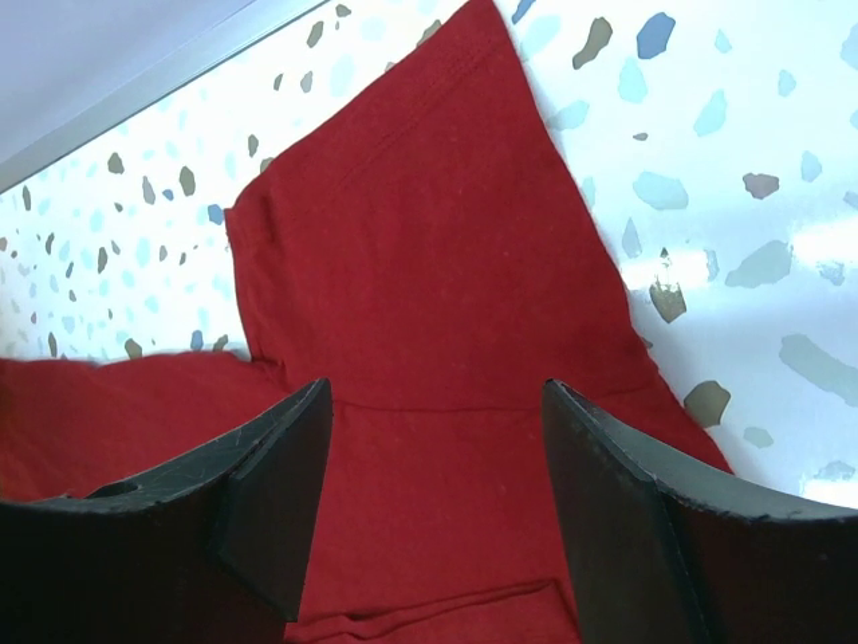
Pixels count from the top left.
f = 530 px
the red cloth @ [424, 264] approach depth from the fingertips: 97 mm
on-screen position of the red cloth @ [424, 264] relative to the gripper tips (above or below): above
